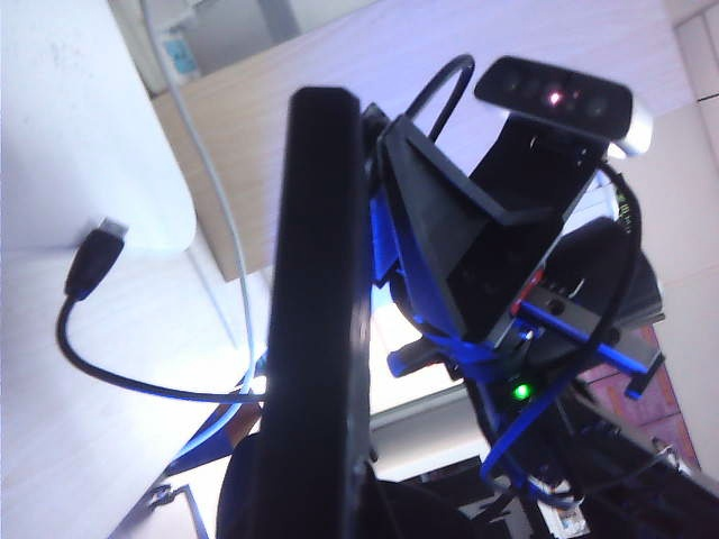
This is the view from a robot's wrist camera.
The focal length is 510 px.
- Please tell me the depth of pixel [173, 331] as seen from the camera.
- ~0.409 metres
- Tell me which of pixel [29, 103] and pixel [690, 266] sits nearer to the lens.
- pixel [29, 103]
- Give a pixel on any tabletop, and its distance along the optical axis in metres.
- [67, 135], 0.267 metres
